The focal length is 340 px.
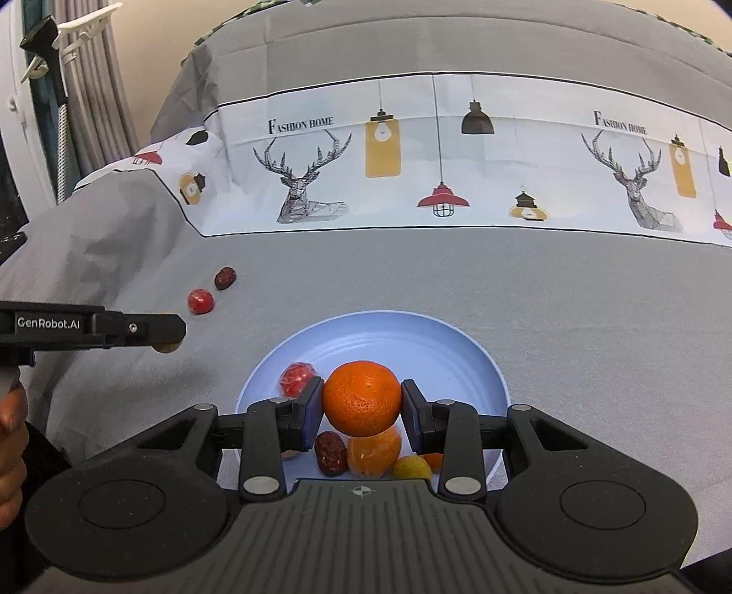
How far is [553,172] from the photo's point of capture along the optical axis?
0.493 metres

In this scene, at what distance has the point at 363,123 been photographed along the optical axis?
0.559 meters

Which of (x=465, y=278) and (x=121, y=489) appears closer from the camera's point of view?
(x=121, y=489)

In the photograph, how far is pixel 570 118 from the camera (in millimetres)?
467

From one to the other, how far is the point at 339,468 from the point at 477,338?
174 mm

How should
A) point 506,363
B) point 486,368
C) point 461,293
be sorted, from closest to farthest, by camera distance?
point 486,368
point 506,363
point 461,293

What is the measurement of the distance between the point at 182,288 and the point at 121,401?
0.658 feet

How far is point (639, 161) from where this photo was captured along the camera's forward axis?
44.7 cm

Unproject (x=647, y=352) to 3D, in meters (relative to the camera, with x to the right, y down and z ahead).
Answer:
(0.280, 0.046, 0.250)

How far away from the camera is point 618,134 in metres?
0.449

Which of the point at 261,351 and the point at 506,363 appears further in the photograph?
the point at 261,351

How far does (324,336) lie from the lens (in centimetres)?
30.8

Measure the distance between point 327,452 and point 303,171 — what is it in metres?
0.524

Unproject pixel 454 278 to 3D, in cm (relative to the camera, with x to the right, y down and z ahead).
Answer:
(10.5, -3.2, 38.5)

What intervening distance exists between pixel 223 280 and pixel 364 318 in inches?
8.47

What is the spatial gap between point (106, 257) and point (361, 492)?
49.3cm

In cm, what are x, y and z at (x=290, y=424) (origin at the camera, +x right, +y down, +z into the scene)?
(-2.1, 3.5, 9.5)

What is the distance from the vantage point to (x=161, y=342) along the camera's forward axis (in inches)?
7.18

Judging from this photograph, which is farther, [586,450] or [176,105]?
[176,105]

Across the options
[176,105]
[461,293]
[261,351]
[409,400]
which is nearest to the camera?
[409,400]

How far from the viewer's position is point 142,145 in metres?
0.883

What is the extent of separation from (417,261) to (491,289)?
0.104 metres

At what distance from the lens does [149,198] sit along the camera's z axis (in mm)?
455
